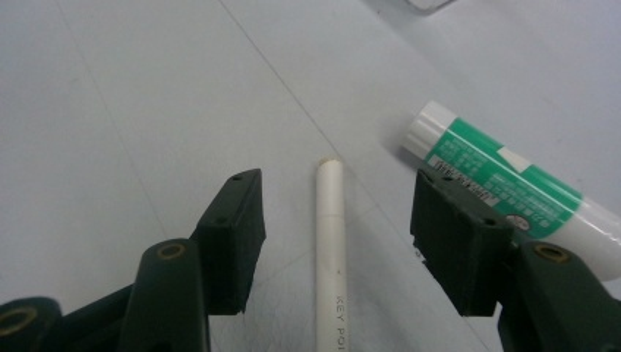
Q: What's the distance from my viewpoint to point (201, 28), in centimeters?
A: 19.8 centimeters.
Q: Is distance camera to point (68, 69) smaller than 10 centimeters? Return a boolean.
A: False
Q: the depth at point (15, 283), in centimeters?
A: 14.7 centimeters.
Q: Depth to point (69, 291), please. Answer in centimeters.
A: 14.4 centimeters.
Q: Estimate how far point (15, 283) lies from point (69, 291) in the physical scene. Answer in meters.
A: 0.027 meters.
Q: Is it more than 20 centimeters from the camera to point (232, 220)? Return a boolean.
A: False
